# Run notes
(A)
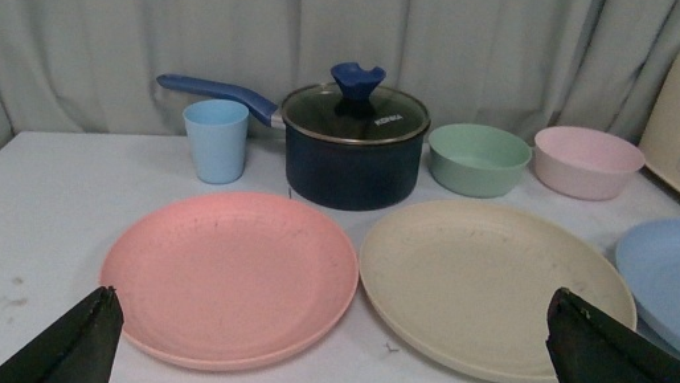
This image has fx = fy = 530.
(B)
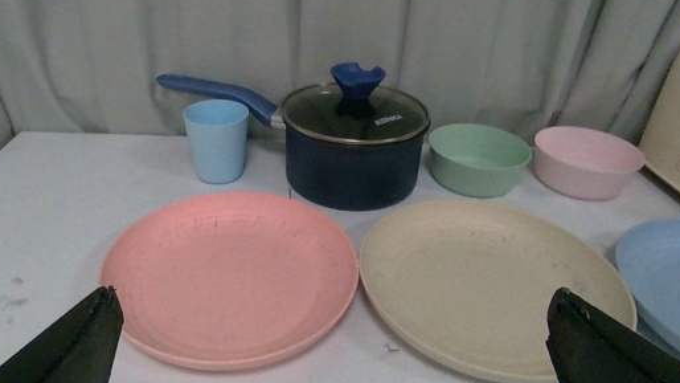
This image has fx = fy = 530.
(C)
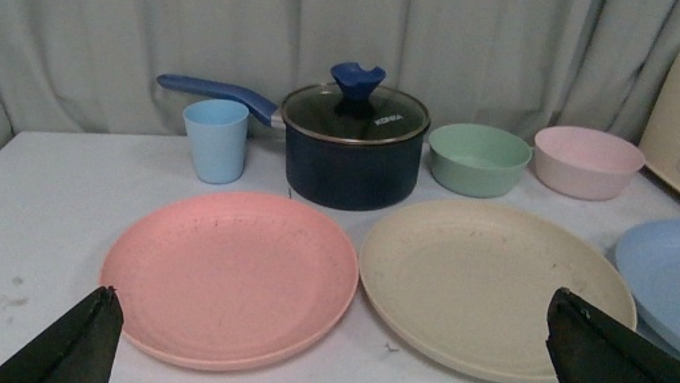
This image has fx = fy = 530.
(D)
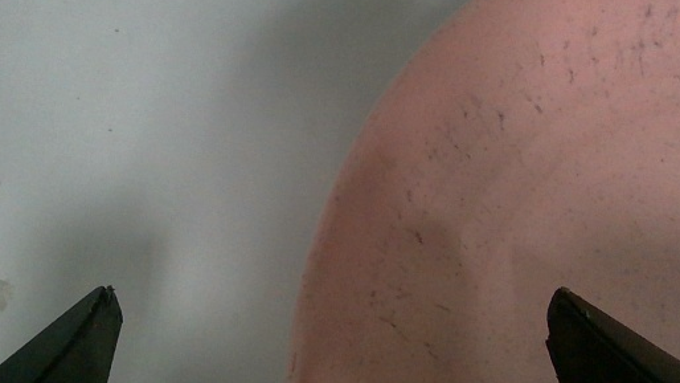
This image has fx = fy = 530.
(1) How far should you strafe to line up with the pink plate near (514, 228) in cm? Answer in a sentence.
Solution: My estimate is 4.5 cm right.
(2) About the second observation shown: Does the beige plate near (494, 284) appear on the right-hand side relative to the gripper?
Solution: Yep
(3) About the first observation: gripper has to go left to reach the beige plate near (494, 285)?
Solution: Nope
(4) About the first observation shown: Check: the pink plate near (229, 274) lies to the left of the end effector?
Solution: Yep
